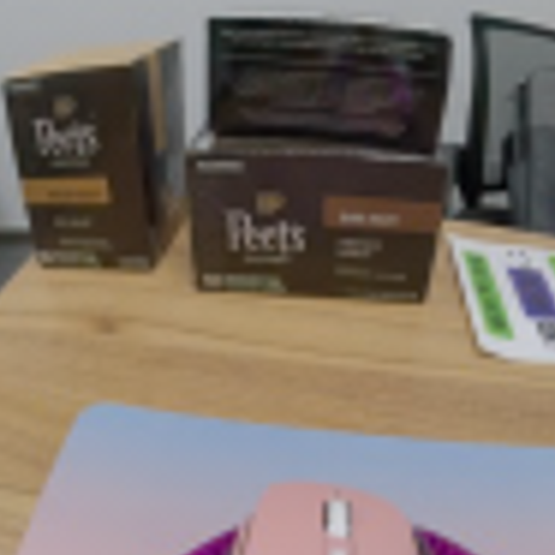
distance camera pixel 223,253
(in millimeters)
322 millimeters
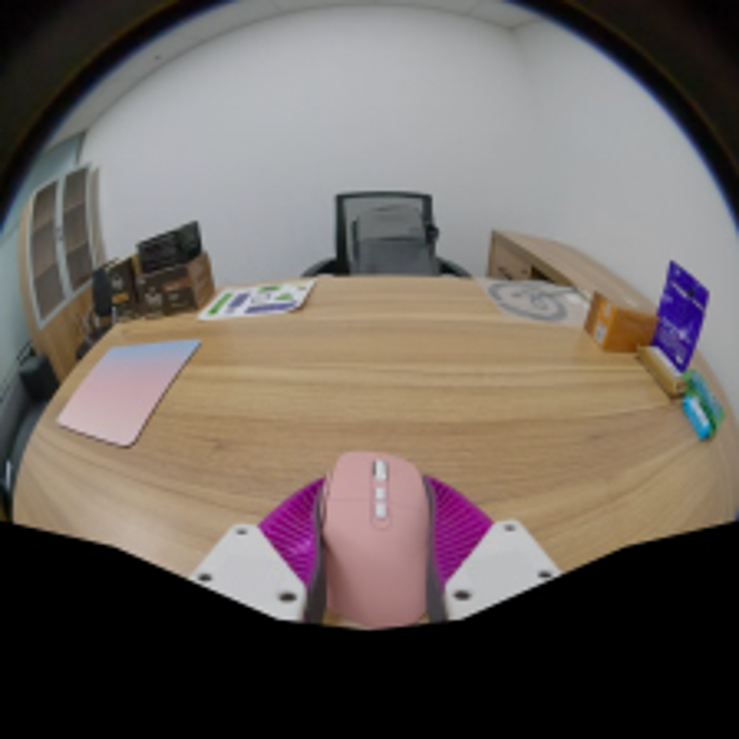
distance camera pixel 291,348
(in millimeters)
356 millimeters
